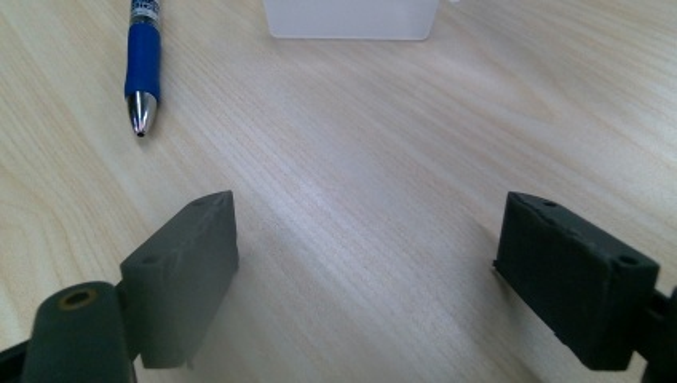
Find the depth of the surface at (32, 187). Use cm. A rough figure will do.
Roughly 12 centimetres.

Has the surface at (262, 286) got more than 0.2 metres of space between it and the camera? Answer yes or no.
No.

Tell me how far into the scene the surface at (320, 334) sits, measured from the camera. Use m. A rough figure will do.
Roughly 0.09 metres.

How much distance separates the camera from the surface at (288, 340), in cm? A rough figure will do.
Roughly 9 centimetres.

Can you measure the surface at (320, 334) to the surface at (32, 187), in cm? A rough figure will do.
Roughly 11 centimetres.

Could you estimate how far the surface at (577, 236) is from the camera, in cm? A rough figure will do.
Roughly 7 centimetres.

